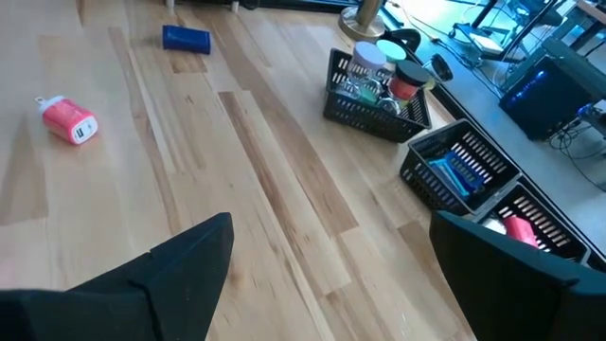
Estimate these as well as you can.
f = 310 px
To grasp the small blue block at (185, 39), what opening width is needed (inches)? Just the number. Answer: 1.4
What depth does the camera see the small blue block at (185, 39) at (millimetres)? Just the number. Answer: 416
